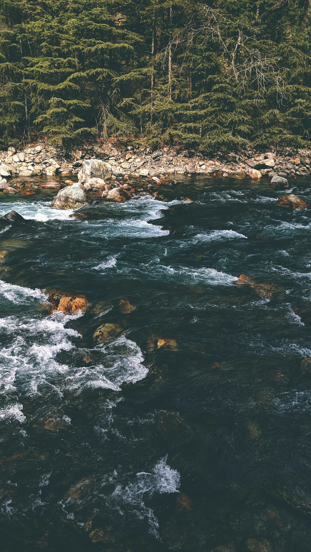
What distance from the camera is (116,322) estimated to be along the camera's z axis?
259 inches

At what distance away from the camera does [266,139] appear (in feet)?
75.6

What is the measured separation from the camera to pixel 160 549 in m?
3.07

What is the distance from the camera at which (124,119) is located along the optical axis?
2366 cm

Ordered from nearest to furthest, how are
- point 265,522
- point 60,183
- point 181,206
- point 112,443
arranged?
point 265,522 < point 112,443 < point 181,206 < point 60,183

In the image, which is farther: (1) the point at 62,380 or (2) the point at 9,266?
(2) the point at 9,266

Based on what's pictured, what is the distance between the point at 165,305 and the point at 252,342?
213 cm

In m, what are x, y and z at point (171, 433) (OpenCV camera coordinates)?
(0.22, 2.14, 4.25)

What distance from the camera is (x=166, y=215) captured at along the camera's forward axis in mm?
13484

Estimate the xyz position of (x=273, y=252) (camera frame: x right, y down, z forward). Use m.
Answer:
(3.74, -0.73, 9.91)

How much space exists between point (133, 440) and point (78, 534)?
3.90 ft

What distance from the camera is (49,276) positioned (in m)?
8.39

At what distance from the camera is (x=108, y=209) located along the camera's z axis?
14.4 metres

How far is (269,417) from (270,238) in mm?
7806

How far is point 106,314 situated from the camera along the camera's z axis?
6824mm

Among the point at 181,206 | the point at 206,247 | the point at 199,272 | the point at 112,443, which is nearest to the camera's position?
the point at 112,443

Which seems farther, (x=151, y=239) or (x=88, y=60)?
(x=88, y=60)

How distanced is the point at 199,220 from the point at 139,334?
25.6 ft

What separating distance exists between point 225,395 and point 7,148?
960 inches

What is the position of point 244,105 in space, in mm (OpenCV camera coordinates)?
(6481, -12365, 22656)

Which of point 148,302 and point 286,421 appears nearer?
point 286,421

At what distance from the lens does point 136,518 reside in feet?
10.9

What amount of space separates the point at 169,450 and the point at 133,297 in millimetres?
3968
